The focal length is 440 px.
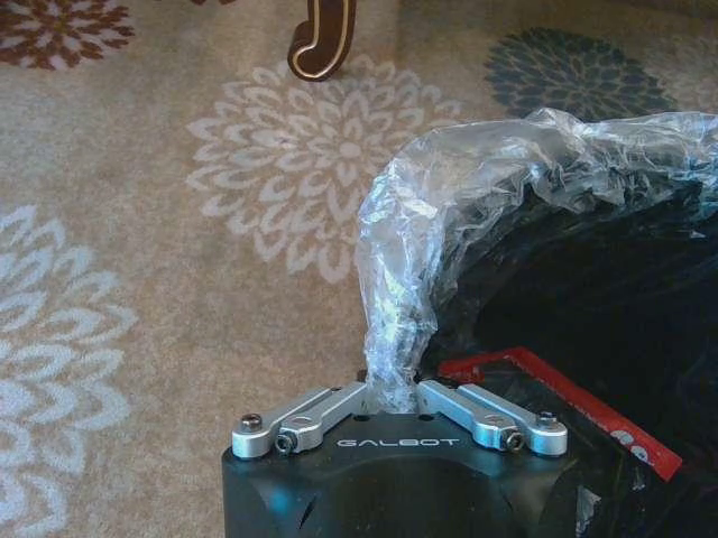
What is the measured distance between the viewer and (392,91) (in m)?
0.734

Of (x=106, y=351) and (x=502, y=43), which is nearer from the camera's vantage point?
(x=106, y=351)

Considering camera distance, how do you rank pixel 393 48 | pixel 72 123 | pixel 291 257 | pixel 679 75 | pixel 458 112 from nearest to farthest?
pixel 291 257 → pixel 72 123 → pixel 458 112 → pixel 393 48 → pixel 679 75

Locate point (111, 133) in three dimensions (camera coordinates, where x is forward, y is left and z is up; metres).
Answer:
(0.607, 0.345, 0.195)

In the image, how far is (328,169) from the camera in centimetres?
63.3

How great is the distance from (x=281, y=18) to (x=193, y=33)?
0.514 ft

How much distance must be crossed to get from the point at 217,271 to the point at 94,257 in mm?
142

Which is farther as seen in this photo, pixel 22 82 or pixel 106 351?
pixel 22 82

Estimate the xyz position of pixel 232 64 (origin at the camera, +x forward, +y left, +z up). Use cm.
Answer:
(71.0, 20.7, 34.1)

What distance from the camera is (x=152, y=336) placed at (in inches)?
18.96

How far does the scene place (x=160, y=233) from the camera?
54.4 centimetres

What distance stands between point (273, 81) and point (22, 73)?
0.357m

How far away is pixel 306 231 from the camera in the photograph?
1.895ft

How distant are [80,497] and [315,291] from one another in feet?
1.002

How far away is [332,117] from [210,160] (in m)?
0.201

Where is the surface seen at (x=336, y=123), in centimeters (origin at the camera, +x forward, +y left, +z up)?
(67.9, 3.9, 23.3)

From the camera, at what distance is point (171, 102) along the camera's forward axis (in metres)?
0.651

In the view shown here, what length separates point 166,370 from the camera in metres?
0.467

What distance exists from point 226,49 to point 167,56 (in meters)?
0.092

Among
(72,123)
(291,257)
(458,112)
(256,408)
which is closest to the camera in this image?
(256,408)

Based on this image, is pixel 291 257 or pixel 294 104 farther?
pixel 294 104

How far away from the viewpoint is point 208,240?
0.549 m

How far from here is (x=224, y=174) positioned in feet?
1.975
